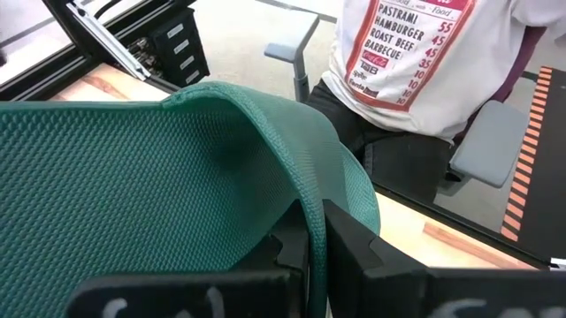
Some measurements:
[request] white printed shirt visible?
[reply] yes
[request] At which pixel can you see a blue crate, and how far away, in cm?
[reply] not visible
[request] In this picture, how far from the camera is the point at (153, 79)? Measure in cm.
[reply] 53.8
